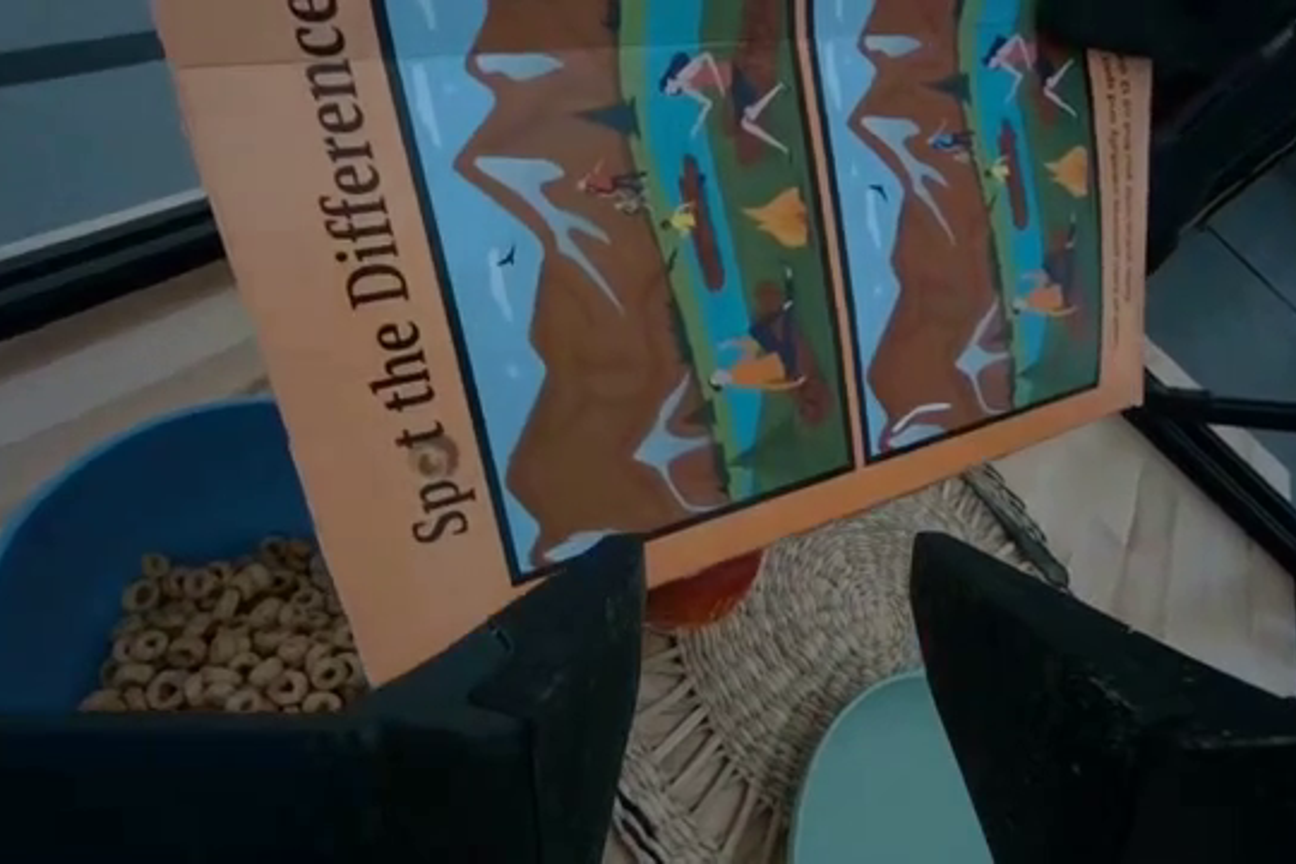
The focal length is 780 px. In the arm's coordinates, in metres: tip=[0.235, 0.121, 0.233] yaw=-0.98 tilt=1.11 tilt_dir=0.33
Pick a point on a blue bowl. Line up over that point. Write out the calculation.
Blue bowl: at (94, 565)
Spot straight below the gripper: below the picture
Error right in the picture ≈ -0.133 m
Error up in the picture ≈ 0.070 m
Picture right, in the arm's axes = (cos(yaw), sin(yaw)) = (cos(-0.98), sin(-0.98)) = (0.557, -0.830)
Picture up, in the arm's axes = (-sin(yaw), cos(yaw)) = (0.830, 0.557)
Move = error right × picture right + error up × picture up = -0.133 × (0.557, -0.830) + 0.070 × (0.830, 0.557) = (-0.016, 0.149) m
Goal = tip + move = (0.235, 0.121) + (-0.016, 0.149) = (0.219, 0.270) m
Length of the move = √((-0.016)² + 0.149²) = 0.150 m
Lined up before the move (within 0.02 m)? 0.150 ≥ 0.02, so no
